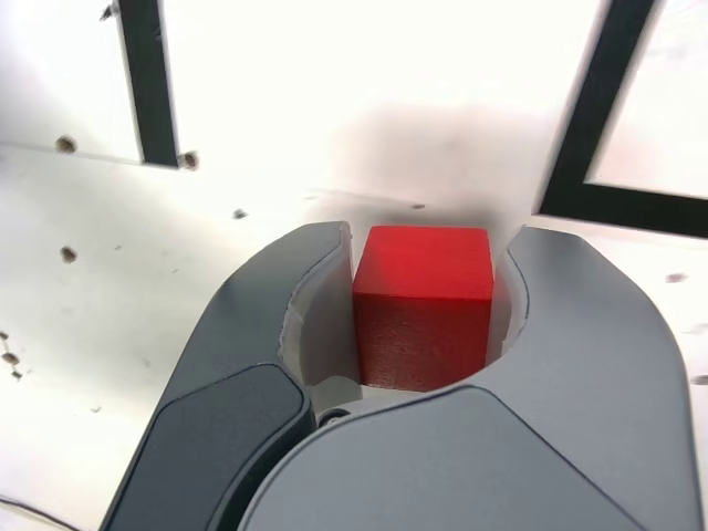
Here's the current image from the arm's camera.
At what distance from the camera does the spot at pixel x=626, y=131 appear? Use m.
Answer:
Estimated at 0.173 m.
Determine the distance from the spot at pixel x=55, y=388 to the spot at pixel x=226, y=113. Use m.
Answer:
Roughly 0.253 m.
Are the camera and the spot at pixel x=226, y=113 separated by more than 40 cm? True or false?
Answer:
false
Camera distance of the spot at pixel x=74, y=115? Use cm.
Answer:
The depth is 20.4 cm.
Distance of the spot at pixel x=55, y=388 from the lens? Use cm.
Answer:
The depth is 31.1 cm.
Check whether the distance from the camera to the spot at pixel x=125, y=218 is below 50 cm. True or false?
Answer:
true
